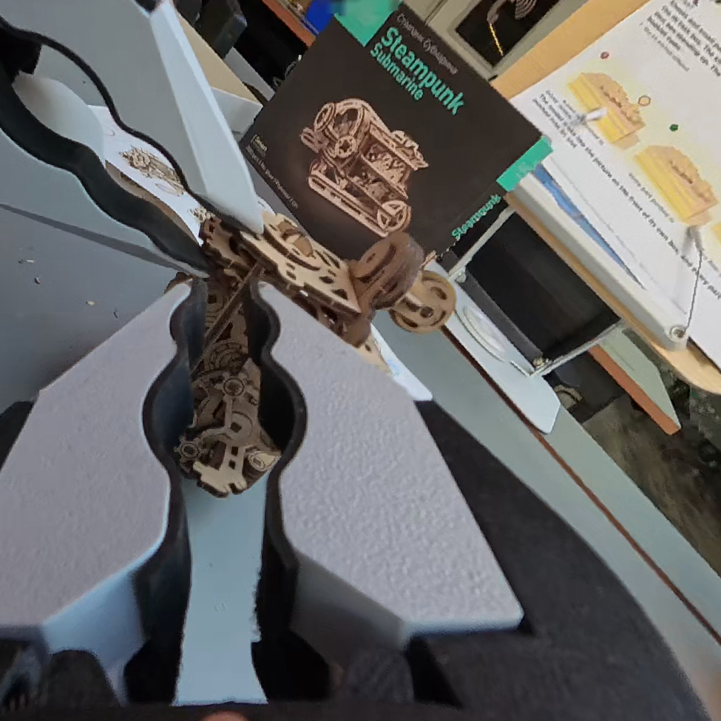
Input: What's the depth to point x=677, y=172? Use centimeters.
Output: 56.2
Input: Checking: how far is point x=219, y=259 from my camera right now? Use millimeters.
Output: 166
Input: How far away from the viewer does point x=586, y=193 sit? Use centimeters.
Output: 56.2
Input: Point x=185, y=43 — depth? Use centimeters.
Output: 13.2
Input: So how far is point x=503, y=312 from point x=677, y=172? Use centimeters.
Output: 100.9
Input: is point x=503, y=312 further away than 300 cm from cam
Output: No
